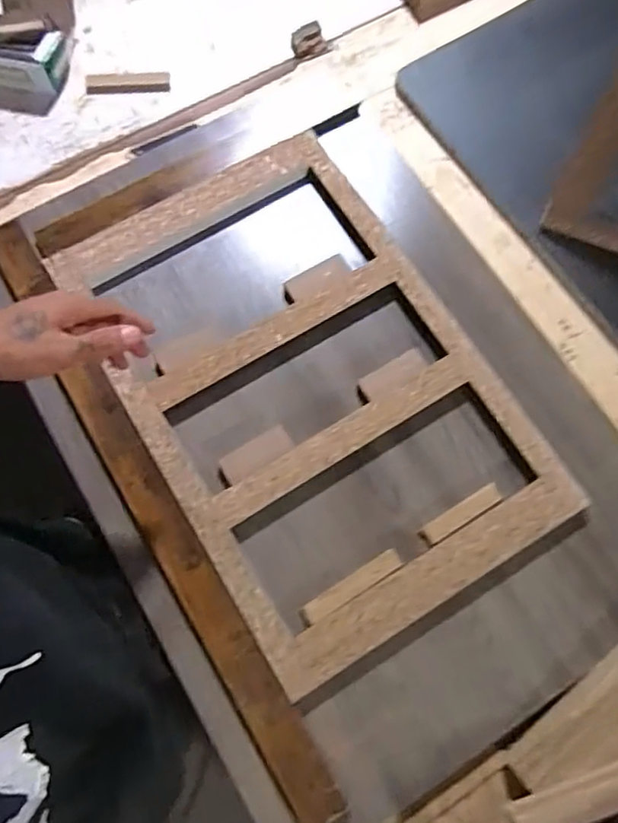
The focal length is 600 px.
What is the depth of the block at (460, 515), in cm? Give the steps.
Opposite edges: (422, 539), (498, 490)
Real size ≈ 10.0 cm
Size in pixels = sqrt((498 - 422)^2 + (539 - 490)^2) = 90 px
Depth = focal length * real size / size in pixels = 600 * 10.0 / 90 = 66.7 cm
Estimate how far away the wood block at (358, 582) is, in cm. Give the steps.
Opposite edges: (303, 620), (399, 556)
Real size ≈ 12.1 cm
Size in pixels = sqrt((399 - 303)^2 + (620 - 556)^2) = 115 px
Depth = focal length * real size / size in pixels = 600 * 12.1 / 115 = 63.1 cm
